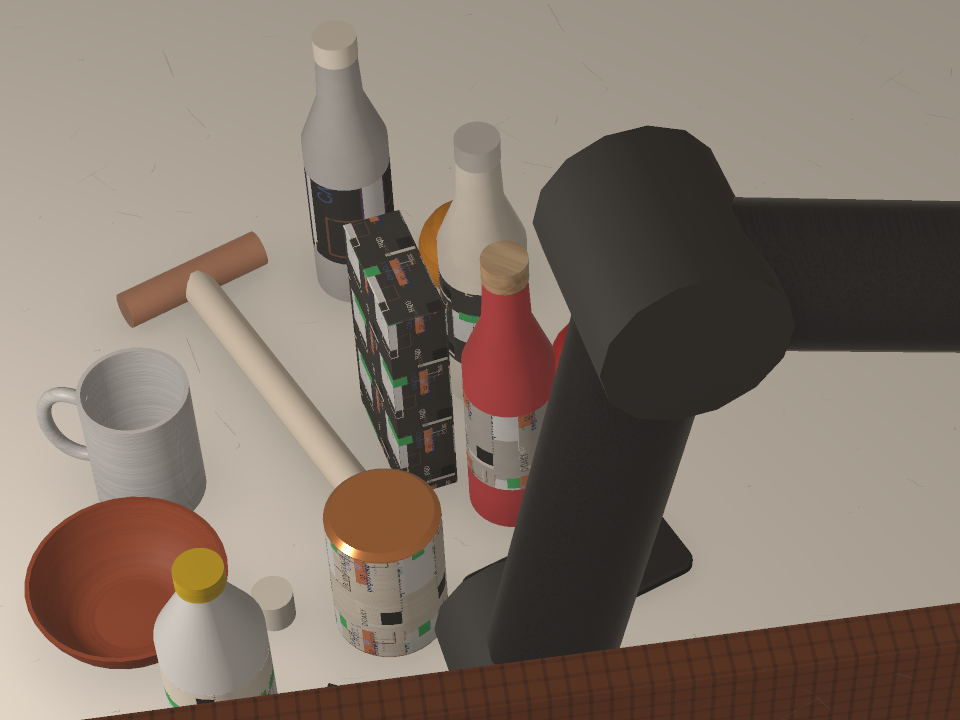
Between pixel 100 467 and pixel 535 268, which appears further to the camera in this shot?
pixel 535 268

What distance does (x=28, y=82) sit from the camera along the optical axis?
205.6cm

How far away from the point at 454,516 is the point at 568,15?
19.98 inches

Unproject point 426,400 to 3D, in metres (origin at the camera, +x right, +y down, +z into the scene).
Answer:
(-0.035, 0.026, 1.705)

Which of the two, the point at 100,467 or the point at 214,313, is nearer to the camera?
the point at 100,467

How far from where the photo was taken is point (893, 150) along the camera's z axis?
1.974 meters

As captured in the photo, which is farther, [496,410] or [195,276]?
[195,276]

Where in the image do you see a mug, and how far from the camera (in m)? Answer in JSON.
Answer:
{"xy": [134, 404], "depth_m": 1.772}

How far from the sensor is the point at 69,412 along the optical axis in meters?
1.832

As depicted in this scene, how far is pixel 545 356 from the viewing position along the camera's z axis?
1.652m

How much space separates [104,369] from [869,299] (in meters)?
0.647

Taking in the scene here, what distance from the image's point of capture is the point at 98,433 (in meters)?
1.694

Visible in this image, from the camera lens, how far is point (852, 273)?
1.254m

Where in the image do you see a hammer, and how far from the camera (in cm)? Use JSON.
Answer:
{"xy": [242, 343], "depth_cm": 183.6}

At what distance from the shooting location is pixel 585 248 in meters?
1.252

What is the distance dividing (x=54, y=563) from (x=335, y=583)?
0.639ft

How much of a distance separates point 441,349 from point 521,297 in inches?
3.43

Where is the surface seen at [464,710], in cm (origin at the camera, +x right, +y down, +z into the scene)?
(-0.6, 13.6, 101.6)

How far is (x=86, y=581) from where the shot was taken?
5.654 ft
